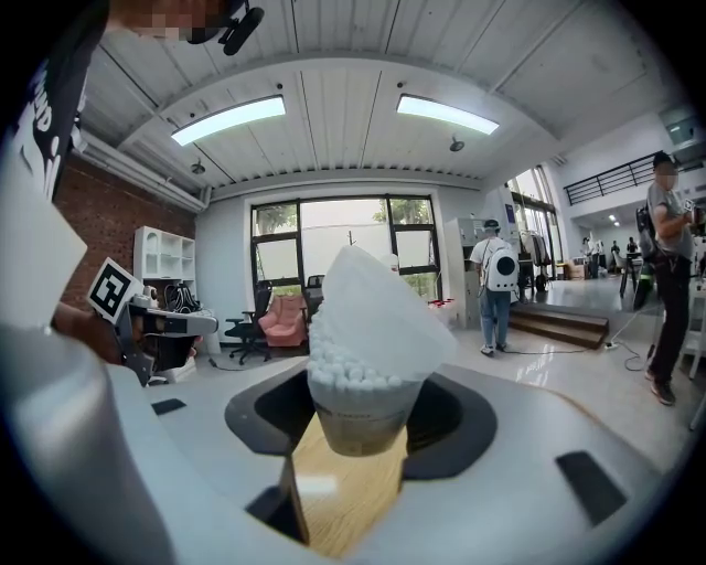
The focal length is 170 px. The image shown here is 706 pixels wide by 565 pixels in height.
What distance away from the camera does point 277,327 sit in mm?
2184

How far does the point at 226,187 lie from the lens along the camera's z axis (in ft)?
7.792

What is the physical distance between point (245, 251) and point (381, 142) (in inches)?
109.47

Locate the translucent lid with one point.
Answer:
(370, 305)

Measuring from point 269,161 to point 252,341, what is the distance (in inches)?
109.02

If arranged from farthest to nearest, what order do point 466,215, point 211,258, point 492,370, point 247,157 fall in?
point 466,215, point 211,258, point 247,157, point 492,370

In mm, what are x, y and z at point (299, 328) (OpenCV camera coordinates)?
(-786, 704, 2089)

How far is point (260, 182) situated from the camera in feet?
8.004

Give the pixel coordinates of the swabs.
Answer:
[351, 375]

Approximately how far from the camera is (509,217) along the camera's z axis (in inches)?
117.42

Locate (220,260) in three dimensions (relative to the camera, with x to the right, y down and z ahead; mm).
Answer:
(-2451, -260, 2435)

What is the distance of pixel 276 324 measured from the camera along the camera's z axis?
225.1cm

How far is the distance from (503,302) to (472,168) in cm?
261.3

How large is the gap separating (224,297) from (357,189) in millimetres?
3052

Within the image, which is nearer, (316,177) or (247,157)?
(247,157)

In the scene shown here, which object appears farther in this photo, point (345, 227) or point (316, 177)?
point (345, 227)

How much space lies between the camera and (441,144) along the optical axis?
1948 millimetres

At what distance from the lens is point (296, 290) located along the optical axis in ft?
9.402

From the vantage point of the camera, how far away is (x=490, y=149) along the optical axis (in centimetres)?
186.4
